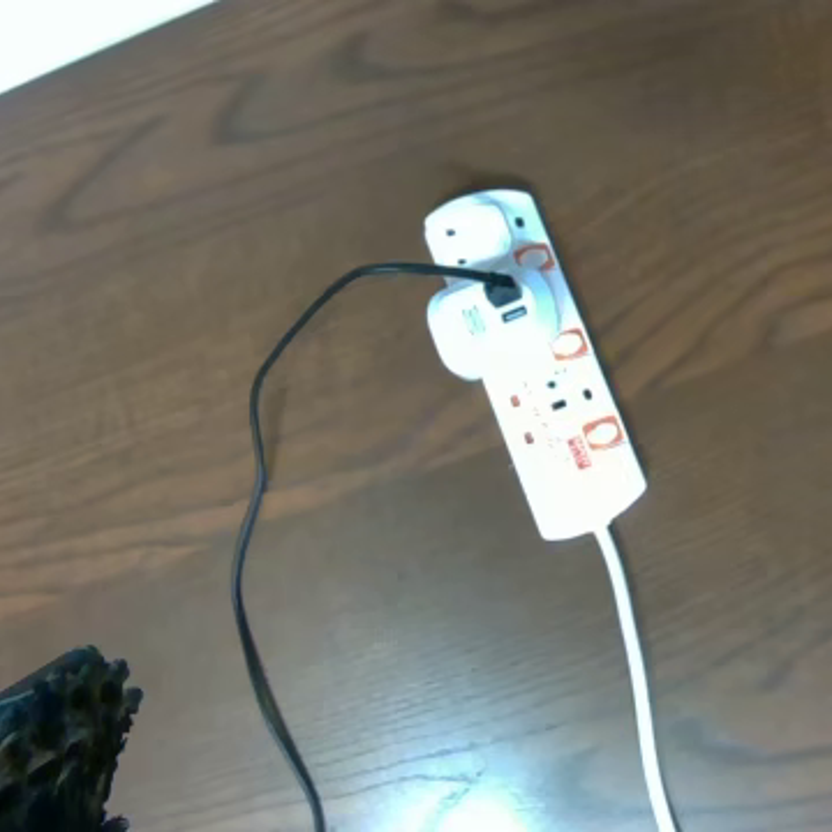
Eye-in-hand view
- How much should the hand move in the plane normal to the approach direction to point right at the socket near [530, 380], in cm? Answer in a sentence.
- The sideways and vertical offset from the gripper's axis to the socket near [530, 380] is 3.5 centimeters to the right and 8.9 centimeters down.
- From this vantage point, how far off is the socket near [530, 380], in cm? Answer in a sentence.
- Along the camera's viewing axis, the socket near [530, 380] is 42.6 centimeters out.
